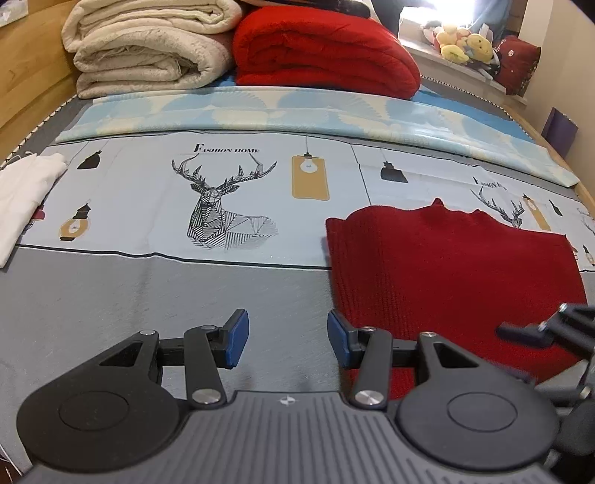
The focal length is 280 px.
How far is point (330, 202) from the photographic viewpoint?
1.395 feet

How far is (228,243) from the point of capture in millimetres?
358

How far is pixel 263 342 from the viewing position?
0.282 m

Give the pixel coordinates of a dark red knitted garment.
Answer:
(450,272)

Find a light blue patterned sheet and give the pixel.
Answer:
[298, 112]

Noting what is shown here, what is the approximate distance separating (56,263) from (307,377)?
0.383 metres

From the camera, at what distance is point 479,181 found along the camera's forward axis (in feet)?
1.750

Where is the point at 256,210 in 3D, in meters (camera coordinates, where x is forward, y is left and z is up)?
(0.399, 0.050, 0.056)

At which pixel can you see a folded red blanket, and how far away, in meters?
(324, 52), 0.617 meters

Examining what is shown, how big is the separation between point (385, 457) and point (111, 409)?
0.202 ft

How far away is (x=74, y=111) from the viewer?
593mm

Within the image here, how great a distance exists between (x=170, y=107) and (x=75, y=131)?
275 mm

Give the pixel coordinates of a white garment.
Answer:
[22,197]

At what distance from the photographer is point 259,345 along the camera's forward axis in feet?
0.916

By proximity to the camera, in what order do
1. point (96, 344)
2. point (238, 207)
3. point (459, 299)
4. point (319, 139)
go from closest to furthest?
1. point (96, 344)
2. point (459, 299)
3. point (238, 207)
4. point (319, 139)

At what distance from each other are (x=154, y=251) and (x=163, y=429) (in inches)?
12.98

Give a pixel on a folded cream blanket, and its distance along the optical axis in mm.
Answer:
[149, 45], 537 mm

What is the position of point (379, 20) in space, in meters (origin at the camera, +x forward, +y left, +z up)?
(0.696, -0.321, 0.814)

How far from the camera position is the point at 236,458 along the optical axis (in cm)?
4.1

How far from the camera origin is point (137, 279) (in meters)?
0.308

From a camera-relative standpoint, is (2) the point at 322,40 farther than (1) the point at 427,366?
Yes

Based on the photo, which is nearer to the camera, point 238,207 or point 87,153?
point 238,207
